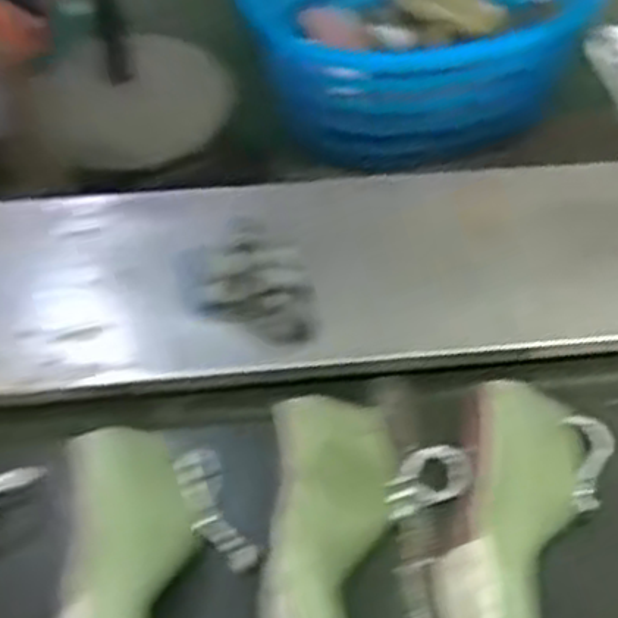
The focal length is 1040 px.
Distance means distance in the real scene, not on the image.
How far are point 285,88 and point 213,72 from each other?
0.307 m

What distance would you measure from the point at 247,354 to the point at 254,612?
0.226 m

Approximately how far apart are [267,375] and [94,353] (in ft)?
0.491

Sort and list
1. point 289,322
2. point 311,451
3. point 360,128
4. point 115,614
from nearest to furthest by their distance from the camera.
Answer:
1. point 115,614
2. point 311,451
3. point 289,322
4. point 360,128

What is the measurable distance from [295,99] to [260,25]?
0.132 meters

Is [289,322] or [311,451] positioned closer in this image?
[311,451]

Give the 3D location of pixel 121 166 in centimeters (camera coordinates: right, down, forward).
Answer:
(-32.2, -24.4, 188.5)

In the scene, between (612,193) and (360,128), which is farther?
(360,128)

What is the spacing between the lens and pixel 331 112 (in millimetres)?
1856

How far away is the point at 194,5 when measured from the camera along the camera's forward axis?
213.6 centimetres

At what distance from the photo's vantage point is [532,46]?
1752mm

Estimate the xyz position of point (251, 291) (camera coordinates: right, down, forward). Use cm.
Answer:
(-4.8, -1.4, 89.8)

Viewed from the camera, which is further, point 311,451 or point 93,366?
point 93,366

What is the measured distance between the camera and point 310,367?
0.899 metres

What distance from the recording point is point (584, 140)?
5.806 feet

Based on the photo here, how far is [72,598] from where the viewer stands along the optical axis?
718mm

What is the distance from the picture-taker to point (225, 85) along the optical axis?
6.928ft

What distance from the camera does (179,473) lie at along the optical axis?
843 millimetres

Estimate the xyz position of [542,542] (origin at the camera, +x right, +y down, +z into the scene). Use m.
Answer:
(0.174, 0.175, 0.759)

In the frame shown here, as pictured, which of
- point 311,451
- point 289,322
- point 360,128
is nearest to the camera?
point 311,451

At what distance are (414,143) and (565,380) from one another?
101.9 centimetres

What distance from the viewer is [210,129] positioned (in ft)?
6.572

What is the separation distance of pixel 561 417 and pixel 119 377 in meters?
0.374
